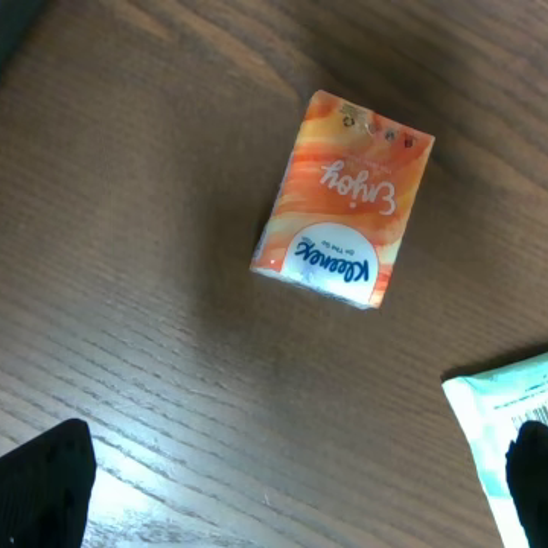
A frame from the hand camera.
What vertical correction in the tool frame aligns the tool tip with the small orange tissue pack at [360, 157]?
Move the gripper 28 mm up.

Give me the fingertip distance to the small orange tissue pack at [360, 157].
I'd put it at 128 mm.

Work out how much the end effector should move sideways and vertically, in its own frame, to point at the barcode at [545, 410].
The gripper should go 105 mm to the right and 70 mm down.

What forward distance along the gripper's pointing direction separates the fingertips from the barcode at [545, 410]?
Approx. 90 mm.

